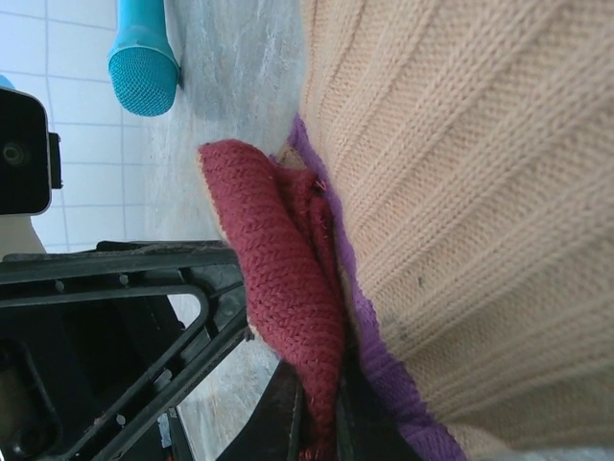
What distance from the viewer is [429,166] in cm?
6.9

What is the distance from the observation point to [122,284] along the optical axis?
3.72 inches

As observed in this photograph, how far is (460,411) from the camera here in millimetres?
69

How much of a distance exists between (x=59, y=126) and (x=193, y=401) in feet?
1.699

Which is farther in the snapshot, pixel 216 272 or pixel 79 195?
pixel 79 195

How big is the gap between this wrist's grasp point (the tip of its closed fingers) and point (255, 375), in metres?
0.091

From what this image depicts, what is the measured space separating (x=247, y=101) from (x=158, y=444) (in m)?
0.386

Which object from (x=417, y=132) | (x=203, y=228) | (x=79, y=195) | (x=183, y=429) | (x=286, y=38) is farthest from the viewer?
(x=79, y=195)

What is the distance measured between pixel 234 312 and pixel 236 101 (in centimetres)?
11.3

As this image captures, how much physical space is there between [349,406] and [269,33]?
0.423ft

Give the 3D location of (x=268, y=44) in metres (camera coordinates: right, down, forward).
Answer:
(-0.016, -0.070, 0.140)

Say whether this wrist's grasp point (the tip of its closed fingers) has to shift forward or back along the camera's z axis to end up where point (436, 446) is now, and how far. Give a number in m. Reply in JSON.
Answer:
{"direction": "back", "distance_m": 0.021}

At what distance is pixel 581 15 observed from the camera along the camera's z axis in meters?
0.045

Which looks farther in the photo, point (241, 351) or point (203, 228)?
point (203, 228)

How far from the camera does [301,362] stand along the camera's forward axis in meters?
0.078

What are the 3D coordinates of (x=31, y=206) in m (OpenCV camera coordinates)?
(-0.102, -0.009, 0.136)

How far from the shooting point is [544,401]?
5.6cm

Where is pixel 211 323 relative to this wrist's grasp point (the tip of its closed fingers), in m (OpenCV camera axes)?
(-0.028, -0.011, 0.002)

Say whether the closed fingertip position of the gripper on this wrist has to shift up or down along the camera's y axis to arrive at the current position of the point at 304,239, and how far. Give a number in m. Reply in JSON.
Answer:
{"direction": "up", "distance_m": 0.033}

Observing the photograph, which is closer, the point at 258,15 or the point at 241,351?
the point at 258,15

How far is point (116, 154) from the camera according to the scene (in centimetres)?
64.0

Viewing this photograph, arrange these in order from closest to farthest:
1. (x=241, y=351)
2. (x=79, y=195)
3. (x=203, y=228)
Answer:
(x=241, y=351) < (x=203, y=228) < (x=79, y=195)

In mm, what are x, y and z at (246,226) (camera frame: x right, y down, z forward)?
(-15, -1, 89)

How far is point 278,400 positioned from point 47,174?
13.1cm

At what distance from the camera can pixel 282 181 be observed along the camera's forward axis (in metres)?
0.102

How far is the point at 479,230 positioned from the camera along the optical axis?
0.204 feet

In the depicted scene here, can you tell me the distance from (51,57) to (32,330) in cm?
66.4
